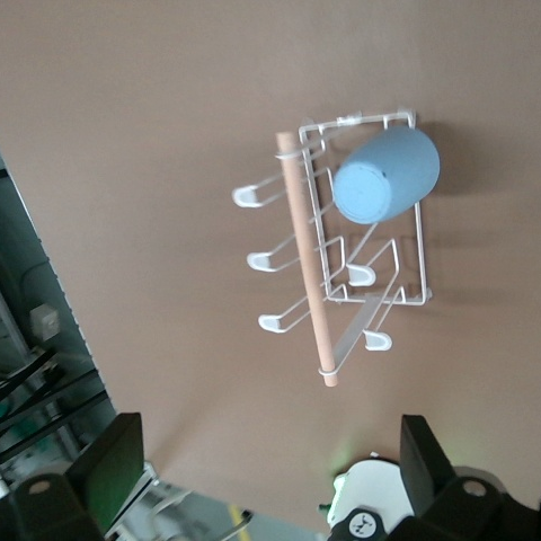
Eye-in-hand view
how far forward along the approach axis is the small light-blue plastic tumbler at (393, 169) relative to the finger tips
A. 9.0cm B. 88.4cm C. 41.4cm D. 19.3cm
Answer:
D.
Lining up with the small light-blue plastic tumbler at (393, 169) — what's the left/right and up/down move for the gripper?
A. right 8.5cm / down 12.9cm B. right 8.5cm / up 12.9cm C. left 8.5cm / up 12.9cm D. left 8.5cm / down 12.9cm
Answer:
B.
